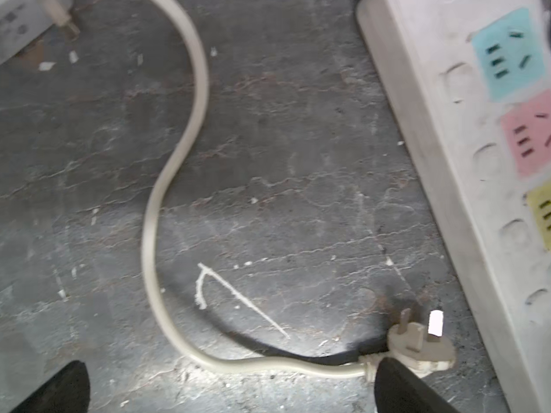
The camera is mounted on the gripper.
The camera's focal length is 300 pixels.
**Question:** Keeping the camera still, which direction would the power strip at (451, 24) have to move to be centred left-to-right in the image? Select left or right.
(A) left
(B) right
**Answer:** (A)

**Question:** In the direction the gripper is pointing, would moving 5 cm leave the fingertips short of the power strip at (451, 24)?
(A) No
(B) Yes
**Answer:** (B)

